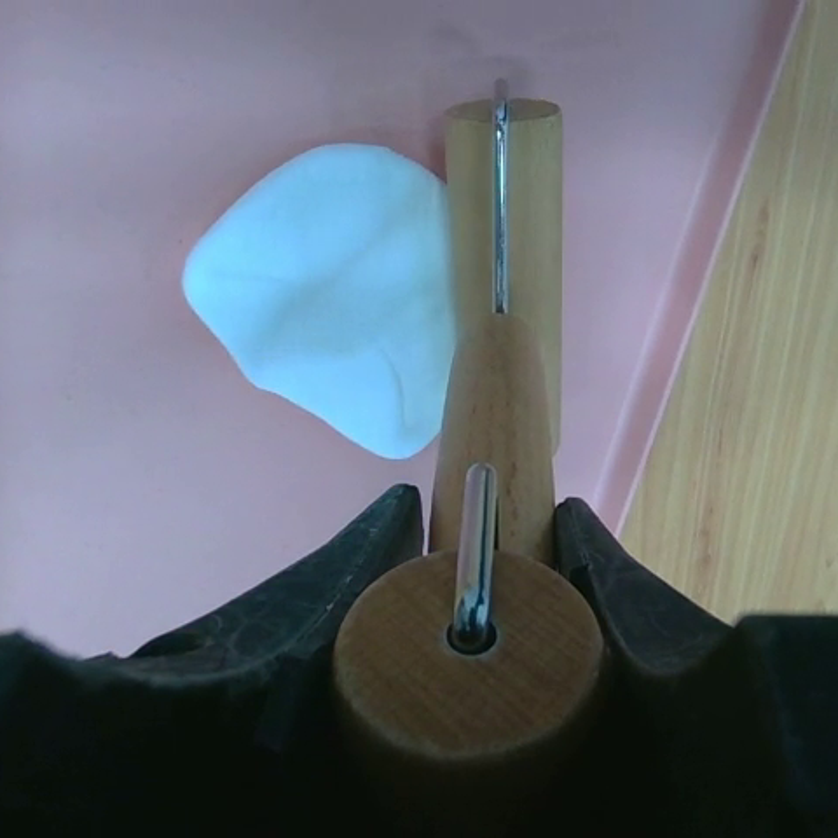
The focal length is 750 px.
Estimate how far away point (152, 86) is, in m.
0.174
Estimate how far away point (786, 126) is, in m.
0.267
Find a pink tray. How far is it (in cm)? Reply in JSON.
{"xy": [131, 480], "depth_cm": 21.1}
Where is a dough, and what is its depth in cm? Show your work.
Position in the image: (316, 280)
Edge pixels: (283, 397), (416, 164)
Apparent size = √((416 - 283)² + (397 - 164)²) = 268 px
Real size ≈ 7.7 cm
Distance = focal length · real size / apparent size = 750 · 7.7 / 268 = 21.5 cm
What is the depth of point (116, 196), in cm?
18.0
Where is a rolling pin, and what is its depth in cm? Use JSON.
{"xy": [467, 664], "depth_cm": 8.3}
